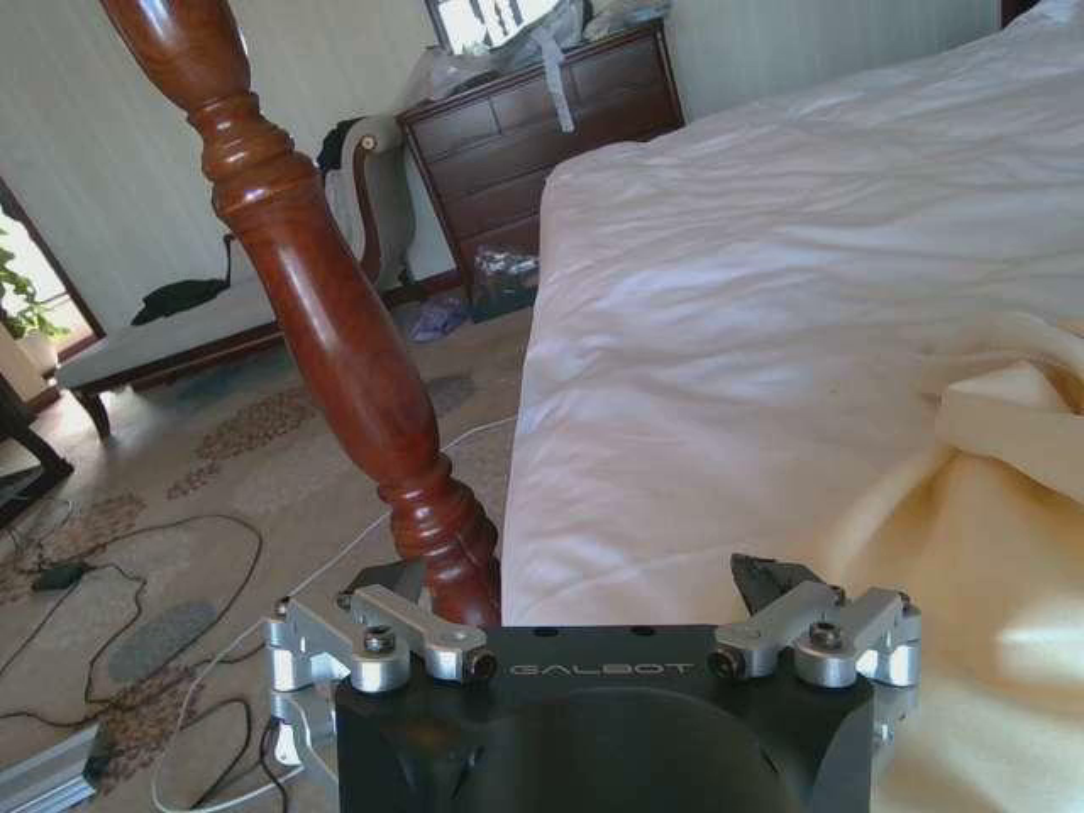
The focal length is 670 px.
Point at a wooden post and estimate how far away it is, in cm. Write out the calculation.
Pixel: (322, 322)
Edges: (278, 323), (365, 276)
Span in pixels = sqrt((365 - 278)**2 + (323 - 276)**2) = 99 px
Actual span ~ 8.2 cm
Depth = focal length * actual span / span in pixels = 670 * 8.2 / 99 = 55.5 cm
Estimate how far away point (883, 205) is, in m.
0.602
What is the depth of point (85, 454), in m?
3.043
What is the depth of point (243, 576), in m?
1.692
